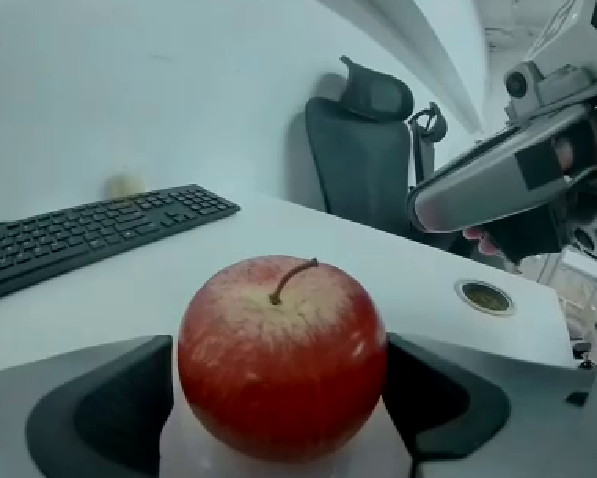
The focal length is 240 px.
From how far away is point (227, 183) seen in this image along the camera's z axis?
0.532 metres

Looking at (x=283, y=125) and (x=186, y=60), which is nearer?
(x=186, y=60)

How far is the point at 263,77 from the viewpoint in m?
0.499

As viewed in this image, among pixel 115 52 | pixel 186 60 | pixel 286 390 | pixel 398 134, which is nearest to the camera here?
pixel 286 390

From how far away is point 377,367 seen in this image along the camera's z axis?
0.258 ft

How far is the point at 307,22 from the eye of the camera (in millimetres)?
519

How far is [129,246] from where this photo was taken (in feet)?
0.786

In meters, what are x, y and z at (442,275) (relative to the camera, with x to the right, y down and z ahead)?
(0.166, 0.044, 0.253)

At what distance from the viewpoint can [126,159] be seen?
360 mm

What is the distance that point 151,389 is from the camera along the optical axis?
7.0 centimetres

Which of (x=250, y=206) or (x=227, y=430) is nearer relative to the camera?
(x=227, y=430)

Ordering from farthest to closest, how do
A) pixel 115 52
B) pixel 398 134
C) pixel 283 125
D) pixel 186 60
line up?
1. pixel 398 134
2. pixel 283 125
3. pixel 186 60
4. pixel 115 52

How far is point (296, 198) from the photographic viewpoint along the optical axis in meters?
0.716

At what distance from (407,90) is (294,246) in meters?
0.789

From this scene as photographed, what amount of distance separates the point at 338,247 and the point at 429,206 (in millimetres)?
196

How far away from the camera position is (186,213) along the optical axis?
1.078ft

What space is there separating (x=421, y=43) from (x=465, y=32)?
0.876 meters

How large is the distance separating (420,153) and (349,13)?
61.5 cm

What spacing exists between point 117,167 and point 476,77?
9.280ft

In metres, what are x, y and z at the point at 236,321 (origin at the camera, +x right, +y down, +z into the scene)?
(-0.020, 0.028, 0.076)

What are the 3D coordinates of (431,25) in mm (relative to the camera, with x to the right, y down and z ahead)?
(611, -938, 756)

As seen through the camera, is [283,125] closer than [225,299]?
No

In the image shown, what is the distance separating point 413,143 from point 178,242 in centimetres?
99.3
